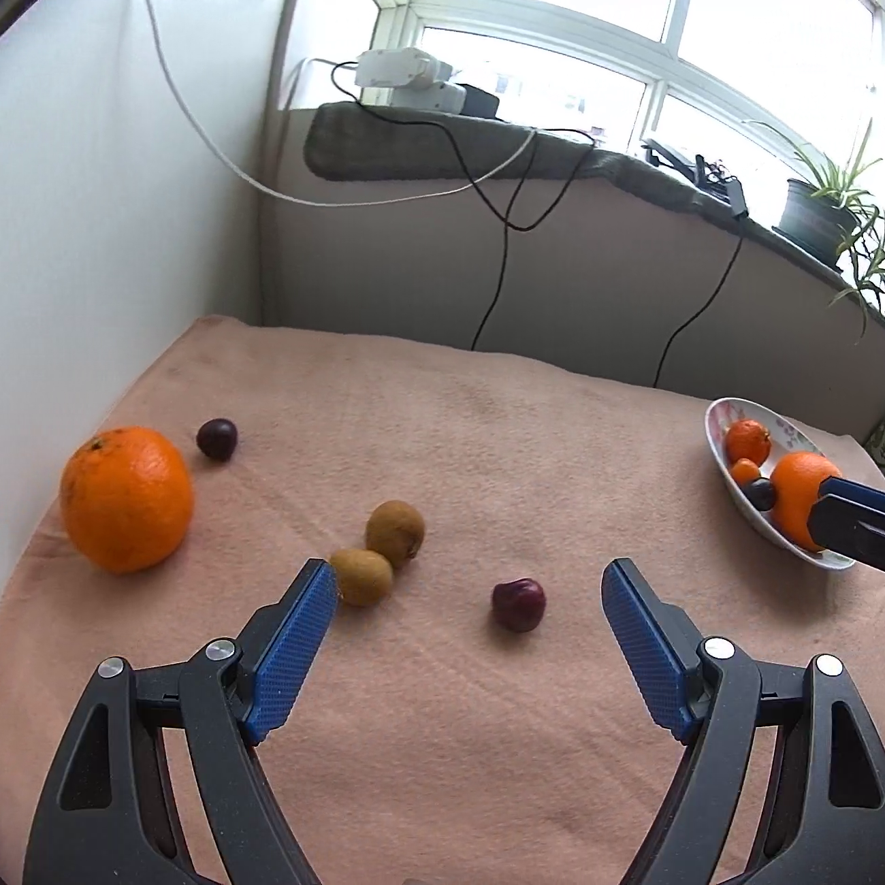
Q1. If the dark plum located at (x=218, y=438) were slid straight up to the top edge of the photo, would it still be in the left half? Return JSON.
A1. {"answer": "yes"}

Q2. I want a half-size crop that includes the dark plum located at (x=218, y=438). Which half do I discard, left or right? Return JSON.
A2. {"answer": "right"}

